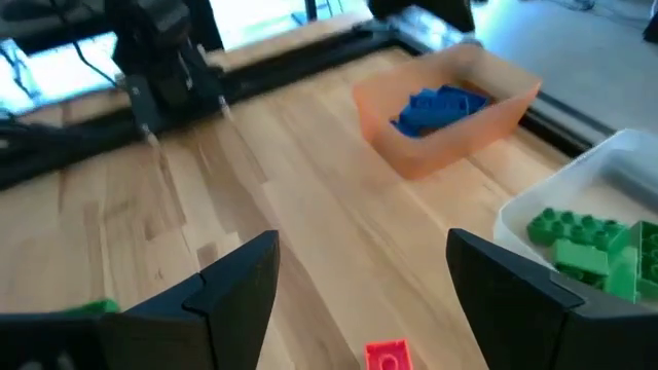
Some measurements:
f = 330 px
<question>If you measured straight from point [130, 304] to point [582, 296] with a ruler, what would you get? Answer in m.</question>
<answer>I get 0.347 meters.</answer>
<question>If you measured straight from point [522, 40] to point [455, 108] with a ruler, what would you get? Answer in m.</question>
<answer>I get 2.480 meters.</answer>
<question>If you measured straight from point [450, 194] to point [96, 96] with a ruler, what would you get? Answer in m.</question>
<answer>I get 0.579 meters.</answer>
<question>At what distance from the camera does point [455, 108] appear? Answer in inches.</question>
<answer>It's roughly 14.5 inches from the lens.</answer>
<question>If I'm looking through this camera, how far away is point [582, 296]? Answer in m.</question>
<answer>Maybe 0.062 meters.</answer>
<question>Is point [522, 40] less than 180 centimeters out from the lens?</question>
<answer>Nope.</answer>
